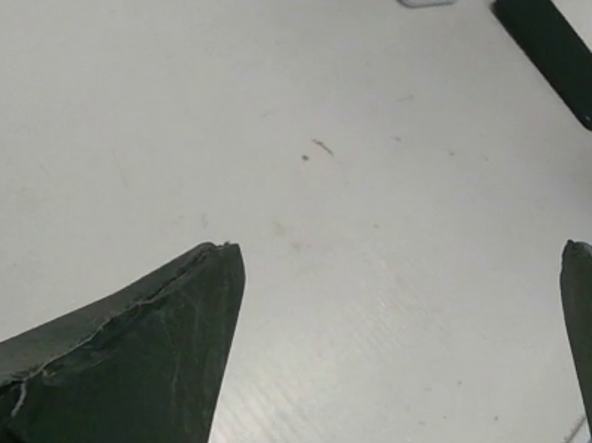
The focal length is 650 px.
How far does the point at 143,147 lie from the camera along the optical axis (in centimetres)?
36.8

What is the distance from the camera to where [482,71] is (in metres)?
0.494

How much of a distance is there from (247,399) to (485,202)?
212 mm

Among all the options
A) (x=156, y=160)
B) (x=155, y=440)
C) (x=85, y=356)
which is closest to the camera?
(x=85, y=356)

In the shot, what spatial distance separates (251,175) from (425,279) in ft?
0.397

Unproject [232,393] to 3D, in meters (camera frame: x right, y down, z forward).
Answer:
(-0.029, 0.082, 0.326)

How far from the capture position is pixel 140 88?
38.3cm

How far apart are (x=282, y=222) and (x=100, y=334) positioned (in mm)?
279

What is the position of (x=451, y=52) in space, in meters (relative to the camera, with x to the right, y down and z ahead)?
(0.123, -0.134, 0.491)

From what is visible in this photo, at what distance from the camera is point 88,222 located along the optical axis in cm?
34.0

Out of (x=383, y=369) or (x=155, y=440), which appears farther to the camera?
(x=383, y=369)

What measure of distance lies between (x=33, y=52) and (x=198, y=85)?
0.289ft

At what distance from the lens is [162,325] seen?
111mm

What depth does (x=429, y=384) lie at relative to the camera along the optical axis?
36.1 cm

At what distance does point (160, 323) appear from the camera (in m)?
0.111

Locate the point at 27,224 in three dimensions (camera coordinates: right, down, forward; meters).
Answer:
(-0.125, 0.001, 0.331)

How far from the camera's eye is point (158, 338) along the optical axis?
109 millimetres

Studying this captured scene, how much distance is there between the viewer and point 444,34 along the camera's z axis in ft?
1.629

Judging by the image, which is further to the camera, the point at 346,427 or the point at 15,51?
the point at 15,51

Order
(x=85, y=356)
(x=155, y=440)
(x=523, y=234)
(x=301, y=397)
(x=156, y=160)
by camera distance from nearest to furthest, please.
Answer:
(x=85, y=356)
(x=155, y=440)
(x=301, y=397)
(x=156, y=160)
(x=523, y=234)

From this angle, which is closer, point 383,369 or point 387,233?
point 383,369

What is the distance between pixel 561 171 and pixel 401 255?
17.4cm

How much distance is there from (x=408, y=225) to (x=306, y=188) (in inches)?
2.74
